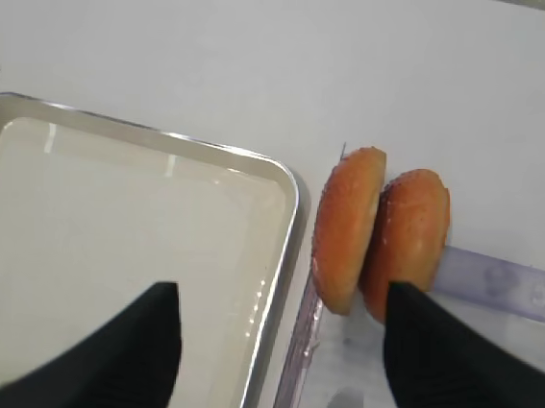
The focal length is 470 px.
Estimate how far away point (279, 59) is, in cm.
35.8
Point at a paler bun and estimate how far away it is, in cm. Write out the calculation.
Pixel: (350, 199)
Endpoints: (325, 305), (362, 148)
Size in the image = √((362 − 325)² + (305 − 148)²) = 161 px
True size ≈ 8.4 cm
Distance from the camera = focal length × true size / size in the image = 470 × 8.4 / 161 = 24.5 cm
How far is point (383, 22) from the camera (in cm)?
35.8
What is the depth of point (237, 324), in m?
0.329
